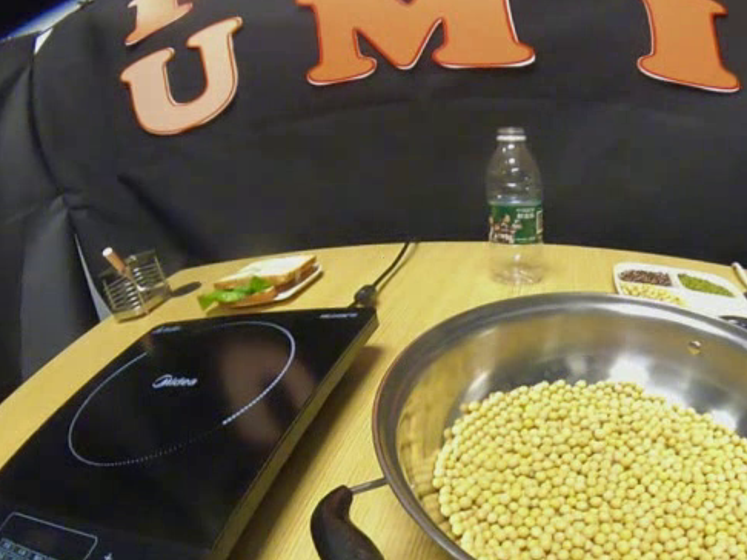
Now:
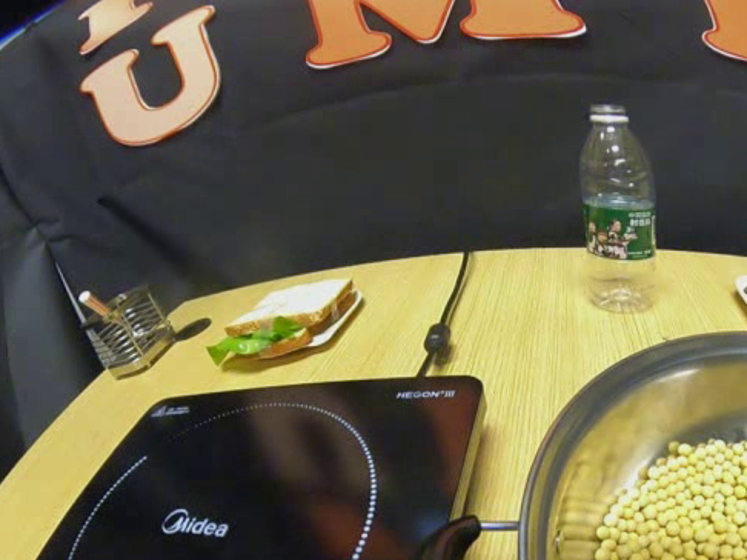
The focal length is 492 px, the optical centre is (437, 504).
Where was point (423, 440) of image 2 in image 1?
[326, 349]
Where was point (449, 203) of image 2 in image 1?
[404, 202]
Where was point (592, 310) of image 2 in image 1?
[489, 283]
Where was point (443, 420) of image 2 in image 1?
[338, 334]
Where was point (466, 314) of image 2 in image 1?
[395, 283]
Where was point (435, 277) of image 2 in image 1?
[382, 259]
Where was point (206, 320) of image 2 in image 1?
[197, 283]
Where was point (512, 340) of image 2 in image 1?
[421, 301]
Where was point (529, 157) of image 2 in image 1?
[472, 168]
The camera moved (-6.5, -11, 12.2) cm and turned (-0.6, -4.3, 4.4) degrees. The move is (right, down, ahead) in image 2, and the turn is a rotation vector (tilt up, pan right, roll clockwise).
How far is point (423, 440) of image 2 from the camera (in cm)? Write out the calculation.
Same point in image 1: (326, 349)
Lens distortion: too large to triangulate
Depth by eye ≈ 24.2 cm
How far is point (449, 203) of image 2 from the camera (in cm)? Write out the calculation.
Same point in image 1: (404, 202)
Lens distortion: too large to triangulate
Depth by eye ≈ 55.5 cm
